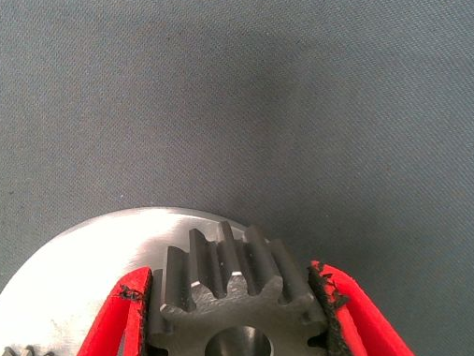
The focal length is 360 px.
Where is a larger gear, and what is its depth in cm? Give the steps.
Location: (237, 318)
Endpoints: (149, 316), (323, 316)
Size in pixels = 323 - 149 = 174 px
Physical size ~ 3.9 cm
Depth = focal length * physical size / size in pixels = 360 * 3.9 / 174 = 8.1 cm
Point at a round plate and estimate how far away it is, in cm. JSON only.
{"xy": [45, 310], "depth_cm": 13.8}
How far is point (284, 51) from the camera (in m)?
0.12
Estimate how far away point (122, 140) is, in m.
0.13
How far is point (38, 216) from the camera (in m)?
0.13
